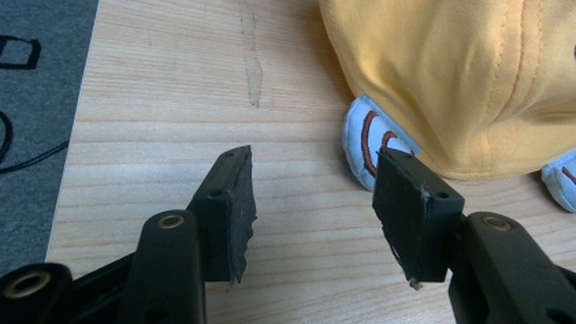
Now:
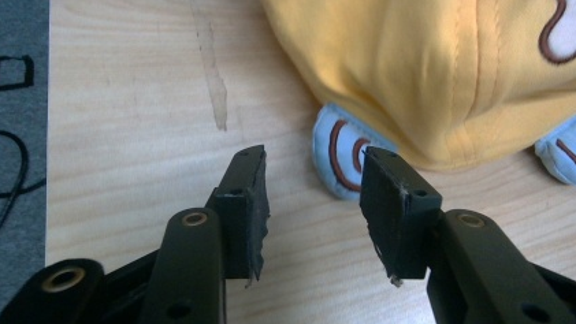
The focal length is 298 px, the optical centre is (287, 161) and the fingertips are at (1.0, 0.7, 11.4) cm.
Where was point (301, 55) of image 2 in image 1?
[347, 43]
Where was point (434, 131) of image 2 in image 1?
[465, 127]
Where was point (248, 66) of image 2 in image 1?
[285, 56]
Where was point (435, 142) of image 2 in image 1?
[462, 141]
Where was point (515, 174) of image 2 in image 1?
[522, 195]
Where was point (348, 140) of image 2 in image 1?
[378, 129]
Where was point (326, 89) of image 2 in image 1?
[364, 80]
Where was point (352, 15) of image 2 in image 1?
[401, 13]
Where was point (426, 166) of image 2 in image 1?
[444, 170]
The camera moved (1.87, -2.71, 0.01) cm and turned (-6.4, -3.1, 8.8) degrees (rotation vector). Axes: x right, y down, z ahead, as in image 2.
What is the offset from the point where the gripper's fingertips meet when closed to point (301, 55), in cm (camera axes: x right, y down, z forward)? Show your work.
In image 1: (347, 43)
Lens distortion: small
Corrected for the turn = (347, 43) rotated by (6.4, 3.1, -8.8) degrees = (345, -9)
Parallax in y = -9 - 55 = -64 px
Pixels from centre = -9 - 161 = -170 px
Depth = (focal length * move down - pixels from centre * move ahead) / parallax = (298 * (-2.71) - (-170) * 0.01) / (-64) = (-807.58 - (-1.7)) / (-64) = -805.88 / (-64) = 12.6 cm
Right of the camera = (x - centre x) * depth / focal length = (301 - 287) * 12.6 / 298 = 0.6 cm
Down from the camera = (y - centre y) * depth / focal length = (55 - 161) * 12.6 / 298 = -4.5 cm
Offset = (right, down, depth) - fingertips = (0.6, -4.5, 12.6) - (1.0, 0.7, 11.4) = (-0.4, -5.2, 1.2) cm
If I closed now, would that point be between the fingertips? no
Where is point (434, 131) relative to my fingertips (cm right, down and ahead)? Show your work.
In image 1: (465, 127)
Lens distortion: small
Corrected for the turn = (465, 127) rotated by (6.4, 3.1, -8.8) degrees = (482, 61)
Parallax in y = 61 - 131 = -70 px
Pixels from centre = 61 - 161 = -100 px
Depth = (focal length * move down - pixels from centre * move ahead) / parallax = (298 * (-2.71) - (-100) * 0.01) / (-70) = (-807.58 - (-1)) / (-70) = -806.58 / (-70) = 11.5 cm
Right of the camera = (x - centre x) * depth / focal length = (434 - 287) * 11.5 / 298 = 5.7 cm
Down from the camera = (y - centre y) * depth / focal length = (131 - 161) * 11.5 / 298 = -1.2 cm
Offset = (right, down, depth) - fingertips = (5.7, -1.2, 11.5) - (1.0, 0.7, 11.4) = (4.7, -1.9, 0.1) cm
If I closed now, would that point be between the fingertips? maybe
